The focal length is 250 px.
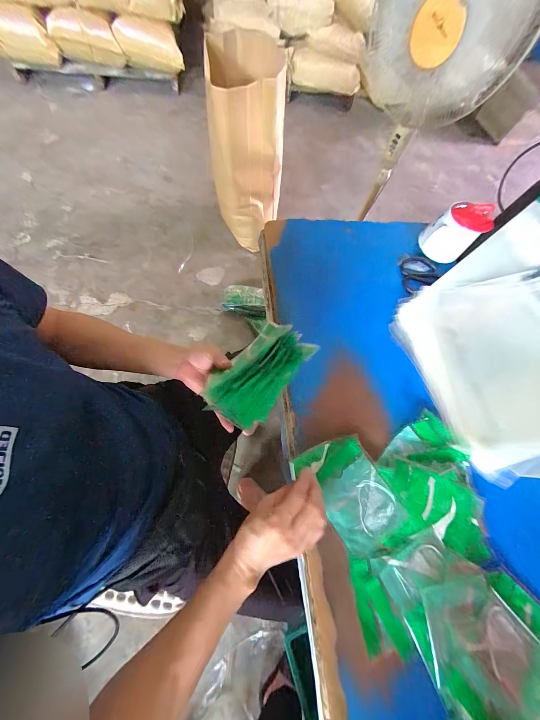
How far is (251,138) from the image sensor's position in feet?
3.19

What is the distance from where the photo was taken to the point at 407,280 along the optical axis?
0.52 meters

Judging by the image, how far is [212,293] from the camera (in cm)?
131.2

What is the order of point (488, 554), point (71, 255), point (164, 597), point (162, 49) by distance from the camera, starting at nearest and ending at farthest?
point (488, 554) < point (164, 597) < point (71, 255) < point (162, 49)

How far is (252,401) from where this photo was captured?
32.0cm

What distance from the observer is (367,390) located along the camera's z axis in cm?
43.8

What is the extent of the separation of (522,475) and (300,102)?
2159 millimetres

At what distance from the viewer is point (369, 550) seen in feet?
1.14

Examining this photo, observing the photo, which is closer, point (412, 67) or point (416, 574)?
point (416, 574)

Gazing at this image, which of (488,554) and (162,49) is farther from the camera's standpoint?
(162,49)

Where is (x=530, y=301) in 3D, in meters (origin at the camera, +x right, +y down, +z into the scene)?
(0.579, -0.130, 0.547)

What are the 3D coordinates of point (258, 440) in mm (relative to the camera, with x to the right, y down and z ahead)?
(-47, 340, 1038)

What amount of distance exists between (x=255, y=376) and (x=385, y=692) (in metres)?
0.41

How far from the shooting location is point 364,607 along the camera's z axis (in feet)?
1.06

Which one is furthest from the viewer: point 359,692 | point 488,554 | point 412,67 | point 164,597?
point 412,67

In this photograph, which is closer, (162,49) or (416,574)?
(416,574)

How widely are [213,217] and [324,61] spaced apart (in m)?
1.08

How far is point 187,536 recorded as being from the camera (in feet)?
1.38

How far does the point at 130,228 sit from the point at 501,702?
1.91m

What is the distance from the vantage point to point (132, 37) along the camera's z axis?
1703mm

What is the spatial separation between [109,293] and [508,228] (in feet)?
4.85

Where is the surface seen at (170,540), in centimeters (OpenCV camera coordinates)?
(-16.1, 29.4, 40.1)

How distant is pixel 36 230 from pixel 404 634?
6.699 feet
